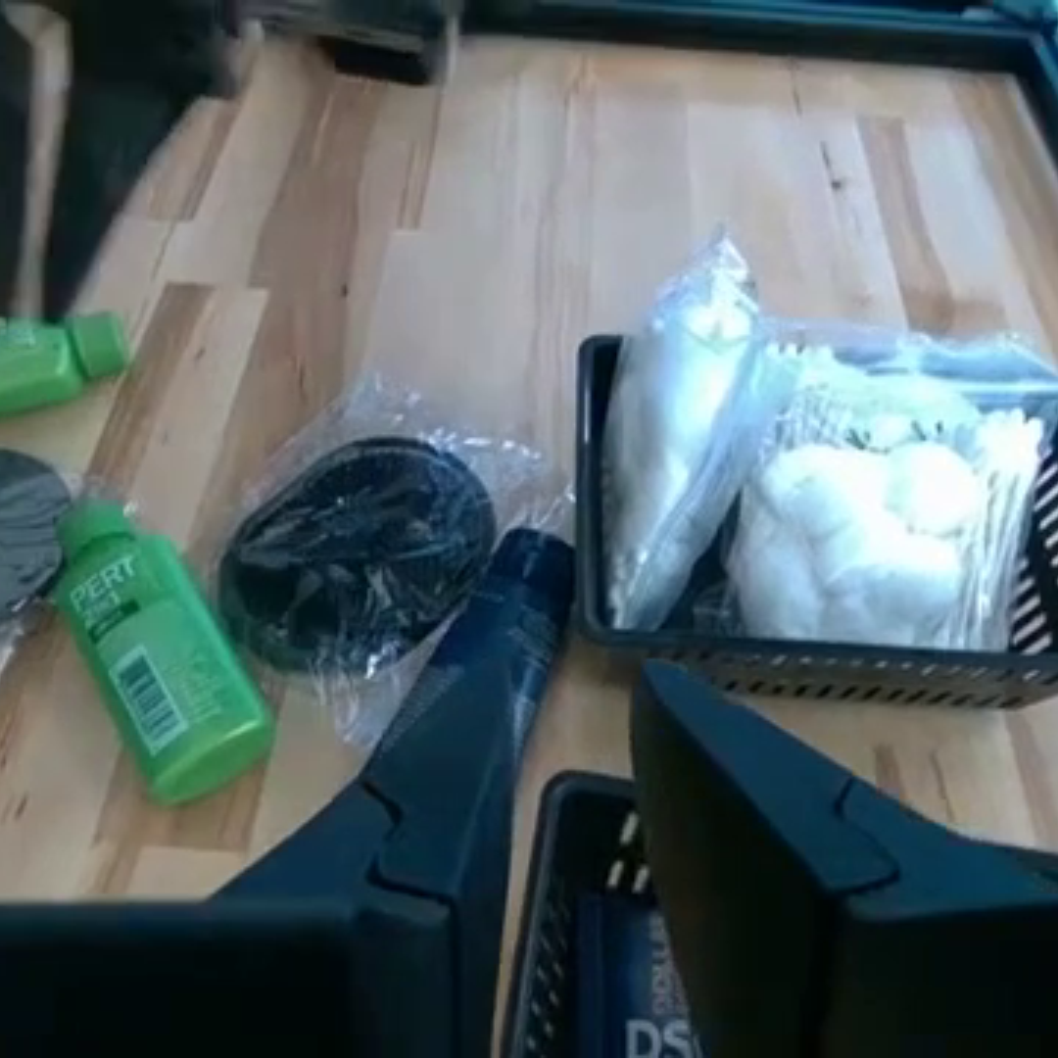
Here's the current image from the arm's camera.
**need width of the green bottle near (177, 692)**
35 mm

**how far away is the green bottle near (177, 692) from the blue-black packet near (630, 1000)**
143 mm

